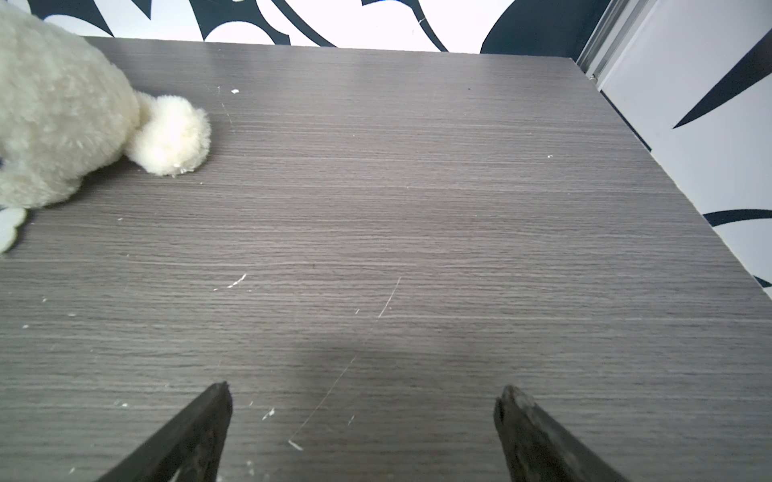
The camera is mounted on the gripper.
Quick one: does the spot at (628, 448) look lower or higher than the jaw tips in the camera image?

lower

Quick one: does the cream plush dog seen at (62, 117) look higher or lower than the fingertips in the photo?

higher

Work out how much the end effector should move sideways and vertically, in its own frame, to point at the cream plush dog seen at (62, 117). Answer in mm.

171 left / 80 up

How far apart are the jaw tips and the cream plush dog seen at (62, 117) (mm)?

212

